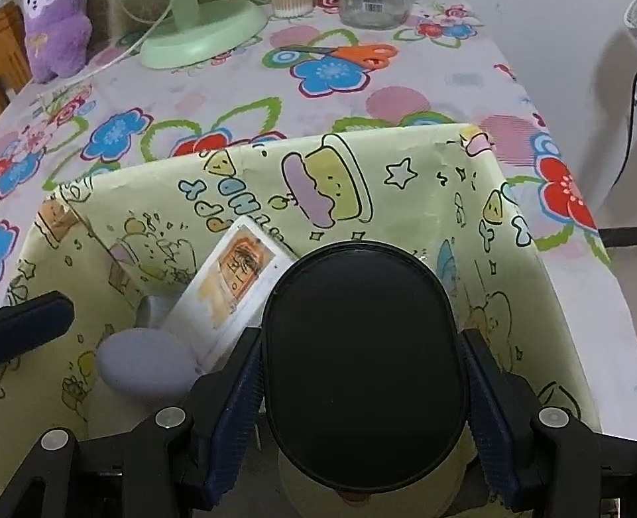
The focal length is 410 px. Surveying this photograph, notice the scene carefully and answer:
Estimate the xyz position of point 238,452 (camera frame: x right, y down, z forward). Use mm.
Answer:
(-20, 46, 88)

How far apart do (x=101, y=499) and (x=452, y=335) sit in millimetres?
100

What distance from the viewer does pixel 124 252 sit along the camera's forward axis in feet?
0.624

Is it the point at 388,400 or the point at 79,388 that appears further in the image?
the point at 79,388

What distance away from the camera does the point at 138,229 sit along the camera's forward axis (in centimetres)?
17.6

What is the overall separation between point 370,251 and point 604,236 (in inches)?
45.85

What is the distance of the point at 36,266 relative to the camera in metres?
0.144

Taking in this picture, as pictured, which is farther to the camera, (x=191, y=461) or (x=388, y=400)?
(x=388, y=400)

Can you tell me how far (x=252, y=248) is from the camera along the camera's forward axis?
15.6 cm

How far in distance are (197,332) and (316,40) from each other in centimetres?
37.1

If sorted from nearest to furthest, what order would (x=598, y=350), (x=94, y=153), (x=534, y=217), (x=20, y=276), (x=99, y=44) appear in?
(x=20, y=276), (x=598, y=350), (x=534, y=217), (x=94, y=153), (x=99, y=44)

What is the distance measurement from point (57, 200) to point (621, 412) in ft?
0.964

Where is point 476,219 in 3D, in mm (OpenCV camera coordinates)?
(58, -14, 141)

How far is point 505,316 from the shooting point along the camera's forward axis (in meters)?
0.121

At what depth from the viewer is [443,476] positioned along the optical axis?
0.475 ft

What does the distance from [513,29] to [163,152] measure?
0.542 meters

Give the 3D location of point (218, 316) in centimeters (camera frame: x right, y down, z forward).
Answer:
(-3.8, 2.2, 15.3)

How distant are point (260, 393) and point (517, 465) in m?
0.071

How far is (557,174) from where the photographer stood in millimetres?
253

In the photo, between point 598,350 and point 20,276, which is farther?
point 598,350

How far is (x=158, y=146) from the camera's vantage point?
33.0 centimetres

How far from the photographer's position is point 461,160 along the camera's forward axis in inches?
6.00

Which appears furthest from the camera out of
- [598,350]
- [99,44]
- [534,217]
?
[99,44]
